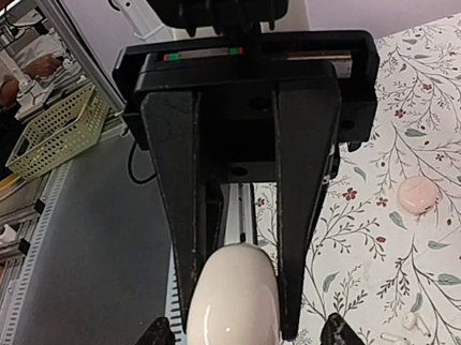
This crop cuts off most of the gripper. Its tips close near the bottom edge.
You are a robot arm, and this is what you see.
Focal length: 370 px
Your fingertips get to the earbud at x=413, y=320 if you move the hand 174mm to the right, 208mm down and 145mm forward.
